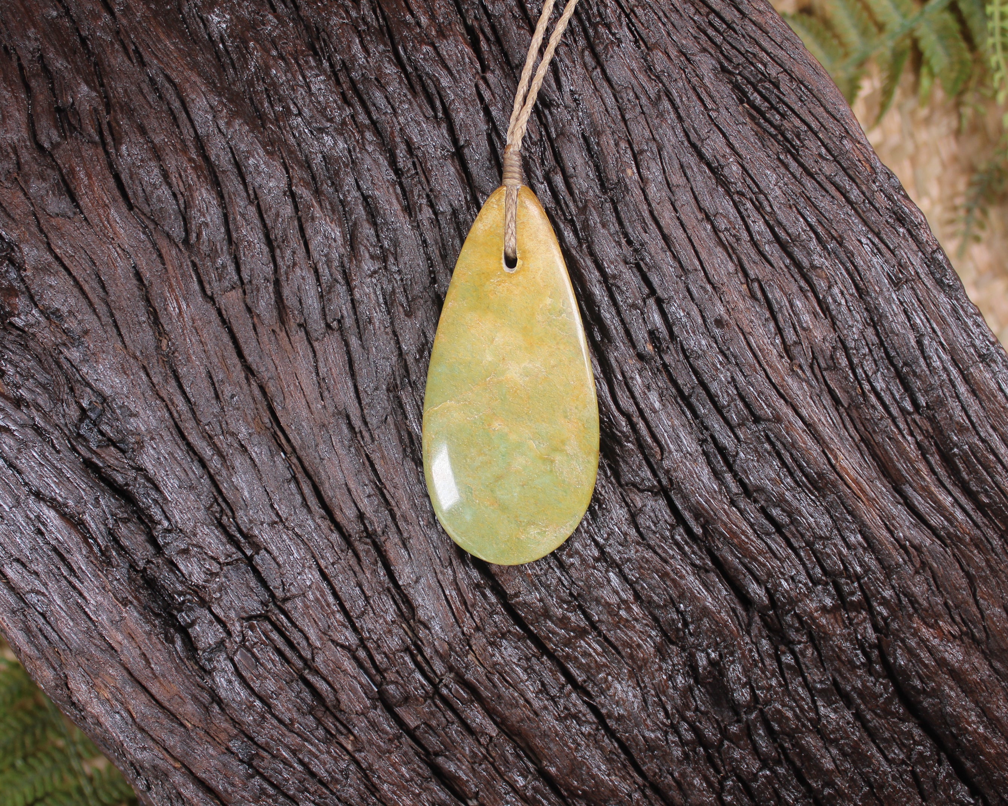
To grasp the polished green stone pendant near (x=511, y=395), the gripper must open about 0.027 m.
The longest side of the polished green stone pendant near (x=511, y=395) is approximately 0.062 m.
